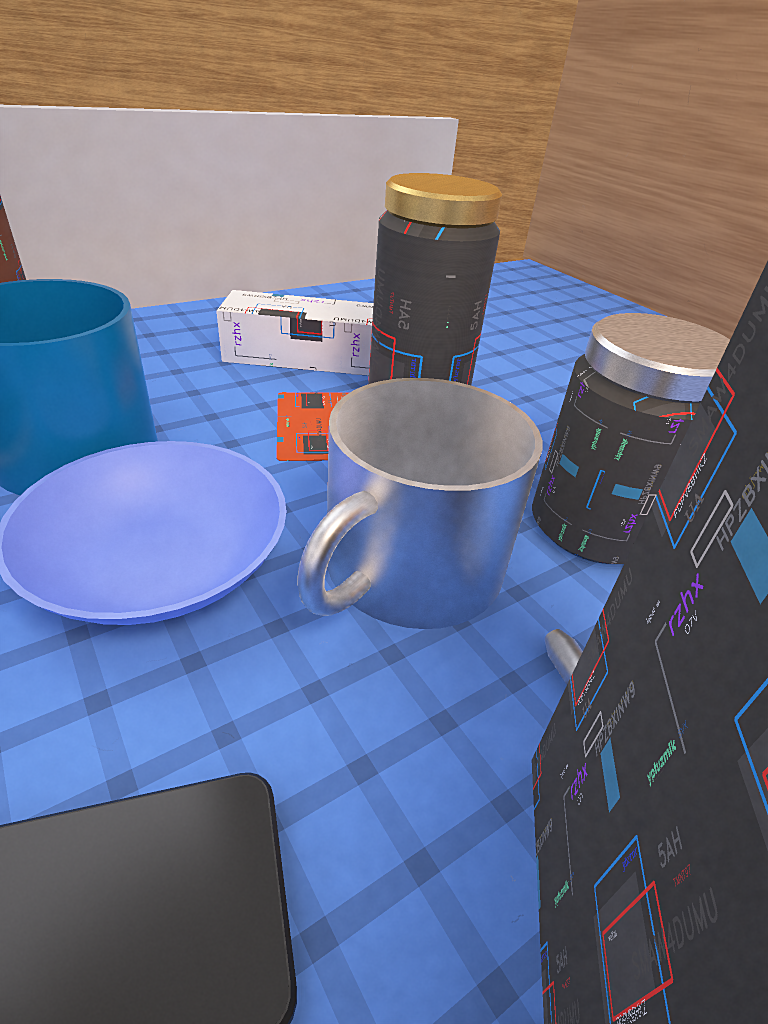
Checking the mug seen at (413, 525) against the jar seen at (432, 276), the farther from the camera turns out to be the jar.
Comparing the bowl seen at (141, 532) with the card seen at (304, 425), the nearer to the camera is the bowl.
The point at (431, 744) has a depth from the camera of 21.4 cm.
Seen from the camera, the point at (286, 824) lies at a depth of 18.9 cm.
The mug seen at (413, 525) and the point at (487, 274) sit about 17.7 cm from each other.
